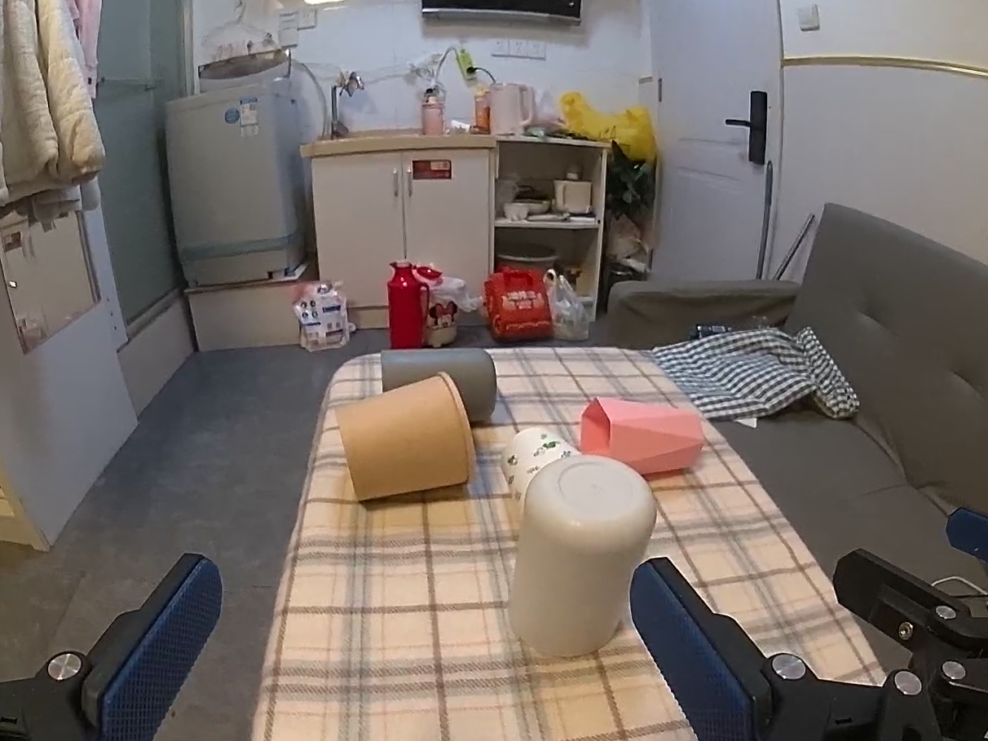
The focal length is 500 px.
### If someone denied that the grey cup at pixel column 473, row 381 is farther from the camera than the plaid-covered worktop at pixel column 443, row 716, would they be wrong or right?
wrong

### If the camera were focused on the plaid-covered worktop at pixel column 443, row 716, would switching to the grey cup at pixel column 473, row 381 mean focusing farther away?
yes

